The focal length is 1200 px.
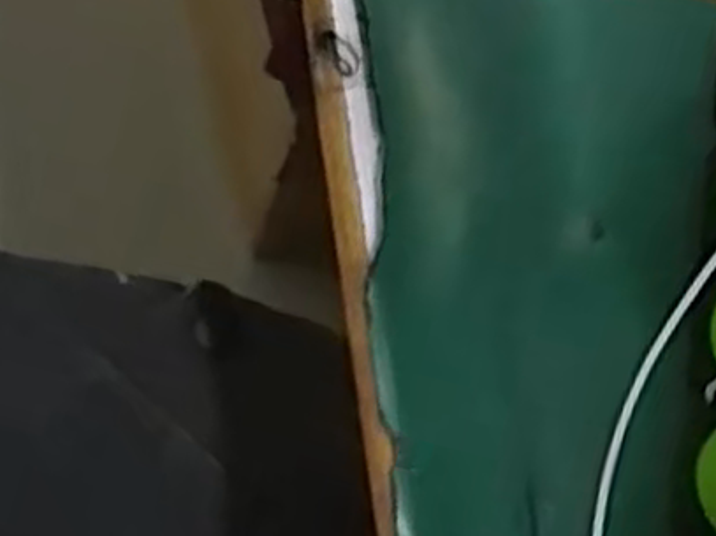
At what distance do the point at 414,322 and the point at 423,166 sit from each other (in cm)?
4.1

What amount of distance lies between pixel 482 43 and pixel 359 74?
0.114ft

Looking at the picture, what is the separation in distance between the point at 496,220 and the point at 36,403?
0.180m

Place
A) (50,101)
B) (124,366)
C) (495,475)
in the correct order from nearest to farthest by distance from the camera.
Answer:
(495,475) → (124,366) → (50,101)

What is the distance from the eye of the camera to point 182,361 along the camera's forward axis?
1.335 ft

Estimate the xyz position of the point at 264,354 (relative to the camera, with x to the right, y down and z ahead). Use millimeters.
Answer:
(-32, 29, 409)

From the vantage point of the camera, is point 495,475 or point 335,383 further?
point 335,383

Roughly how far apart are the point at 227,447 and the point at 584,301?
0.502 ft

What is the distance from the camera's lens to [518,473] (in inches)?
11.26

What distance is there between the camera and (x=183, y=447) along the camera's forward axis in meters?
0.401

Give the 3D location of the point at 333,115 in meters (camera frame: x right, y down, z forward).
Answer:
(-0.007, -0.038, 0.304)

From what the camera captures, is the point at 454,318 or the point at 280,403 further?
the point at 280,403

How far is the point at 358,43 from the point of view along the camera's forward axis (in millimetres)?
308

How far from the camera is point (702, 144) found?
0.319 m

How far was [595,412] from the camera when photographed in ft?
0.925

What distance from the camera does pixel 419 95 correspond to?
0.308m

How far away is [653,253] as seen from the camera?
1.002ft

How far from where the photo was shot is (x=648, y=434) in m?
0.281

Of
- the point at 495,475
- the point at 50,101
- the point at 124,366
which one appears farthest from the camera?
the point at 50,101

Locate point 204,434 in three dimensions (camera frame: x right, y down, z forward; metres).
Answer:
(-0.051, 0.056, 0.402)

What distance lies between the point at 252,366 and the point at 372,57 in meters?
0.138

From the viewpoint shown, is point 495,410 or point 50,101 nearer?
point 495,410

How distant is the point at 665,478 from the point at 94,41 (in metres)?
0.962
